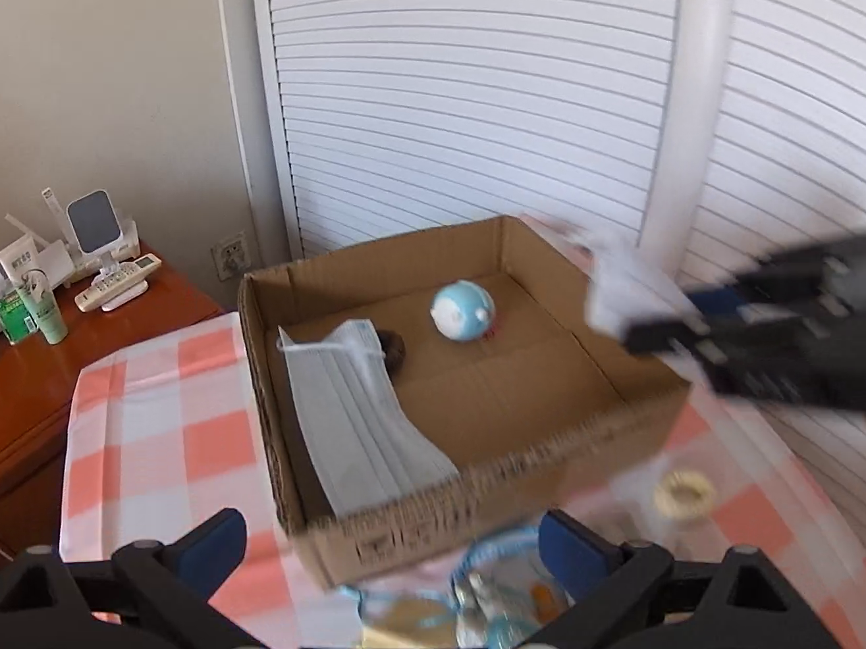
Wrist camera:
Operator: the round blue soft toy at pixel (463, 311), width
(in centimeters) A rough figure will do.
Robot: 5
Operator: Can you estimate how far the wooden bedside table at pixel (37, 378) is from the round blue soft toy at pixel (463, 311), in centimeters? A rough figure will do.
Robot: 53
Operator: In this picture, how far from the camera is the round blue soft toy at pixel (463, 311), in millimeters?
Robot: 369
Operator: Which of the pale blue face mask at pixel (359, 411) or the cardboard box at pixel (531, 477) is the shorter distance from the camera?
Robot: cardboard box
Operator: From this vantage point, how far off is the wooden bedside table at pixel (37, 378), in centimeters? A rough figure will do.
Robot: 51
